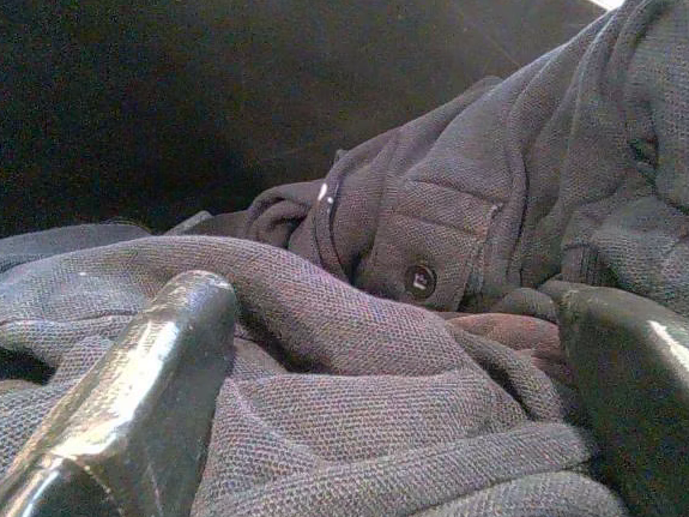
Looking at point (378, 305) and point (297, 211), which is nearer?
point (378, 305)

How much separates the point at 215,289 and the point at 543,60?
0.398 feet

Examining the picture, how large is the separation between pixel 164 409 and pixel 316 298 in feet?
0.154

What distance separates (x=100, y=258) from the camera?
119 mm

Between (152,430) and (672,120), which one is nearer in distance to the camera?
(152,430)

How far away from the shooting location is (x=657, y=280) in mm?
88

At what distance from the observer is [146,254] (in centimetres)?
11.8

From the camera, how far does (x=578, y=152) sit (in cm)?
11.7

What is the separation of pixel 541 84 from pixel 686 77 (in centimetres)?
5.3

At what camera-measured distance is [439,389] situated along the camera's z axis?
0.089 meters

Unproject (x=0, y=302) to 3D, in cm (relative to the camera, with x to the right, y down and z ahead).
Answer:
(-7.3, 0.9, 10.4)

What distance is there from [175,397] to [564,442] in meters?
0.065

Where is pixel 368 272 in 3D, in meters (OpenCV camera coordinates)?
(0.008, 0.005, 0.165)

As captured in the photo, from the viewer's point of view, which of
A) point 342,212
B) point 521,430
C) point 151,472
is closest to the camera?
point 151,472

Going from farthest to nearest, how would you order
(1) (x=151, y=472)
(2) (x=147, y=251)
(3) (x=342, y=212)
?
1. (3) (x=342, y=212)
2. (2) (x=147, y=251)
3. (1) (x=151, y=472)

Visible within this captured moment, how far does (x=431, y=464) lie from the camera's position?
0.074 meters

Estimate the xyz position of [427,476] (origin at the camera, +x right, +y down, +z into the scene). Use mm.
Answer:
(12, 32, 72)

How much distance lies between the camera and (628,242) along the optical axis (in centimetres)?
9.7

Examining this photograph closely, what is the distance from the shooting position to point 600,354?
84mm

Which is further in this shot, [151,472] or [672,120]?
[672,120]

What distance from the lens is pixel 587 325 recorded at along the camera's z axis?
0.290 ft

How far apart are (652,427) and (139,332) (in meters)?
0.077

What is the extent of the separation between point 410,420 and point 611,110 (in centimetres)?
8.4
